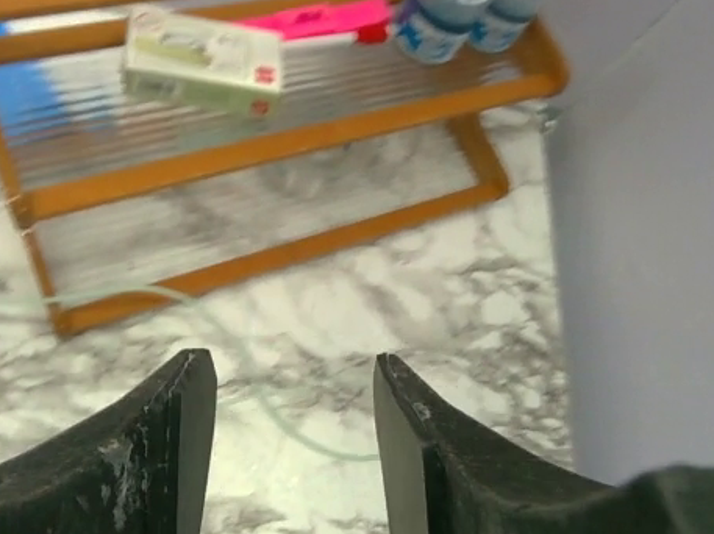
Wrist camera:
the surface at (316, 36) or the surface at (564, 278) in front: the surface at (316, 36)
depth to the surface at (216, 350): 552 mm
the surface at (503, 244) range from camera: 707 mm
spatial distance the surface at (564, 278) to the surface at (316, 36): 416 mm
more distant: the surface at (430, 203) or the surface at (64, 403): the surface at (430, 203)
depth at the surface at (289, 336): 580 mm
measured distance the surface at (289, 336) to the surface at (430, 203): 213 mm
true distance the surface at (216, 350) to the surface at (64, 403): 136 mm
